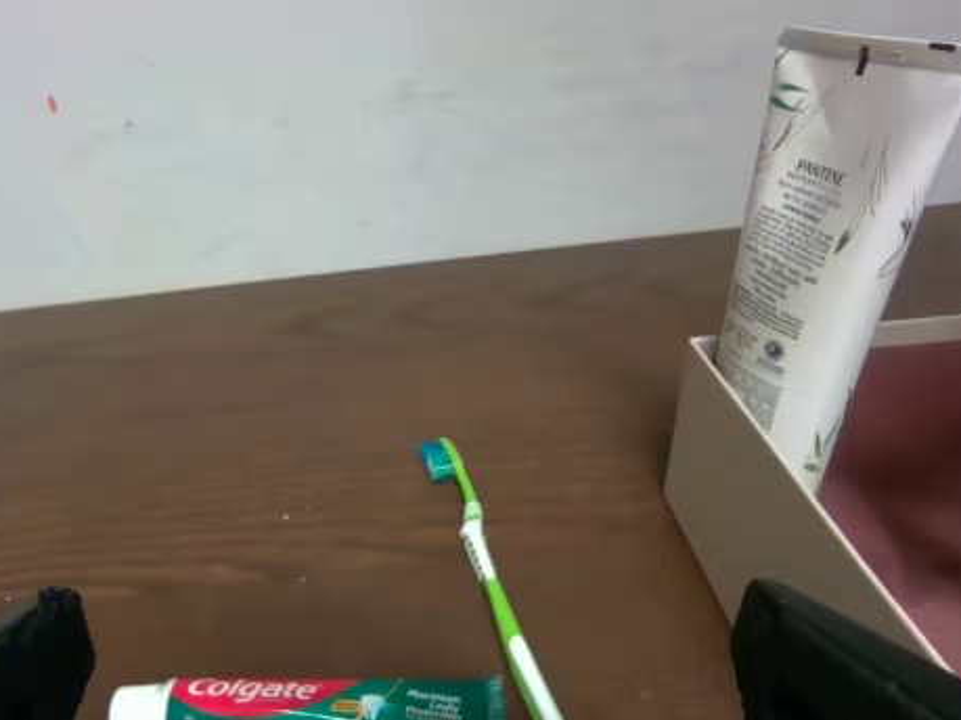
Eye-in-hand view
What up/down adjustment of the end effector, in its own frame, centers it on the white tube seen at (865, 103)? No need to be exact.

Approximately 57 mm up.

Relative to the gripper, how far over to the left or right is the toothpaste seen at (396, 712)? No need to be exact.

Looks like 1 mm to the right.

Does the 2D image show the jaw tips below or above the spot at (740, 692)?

The jaw tips appear above the spot at (740, 692) in the 2D image.

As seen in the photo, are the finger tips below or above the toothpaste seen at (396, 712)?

In the photo, the finger tips are above the toothpaste seen at (396, 712).

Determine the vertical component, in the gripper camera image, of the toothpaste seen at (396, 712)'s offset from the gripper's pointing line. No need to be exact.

Approximately 143 mm down.

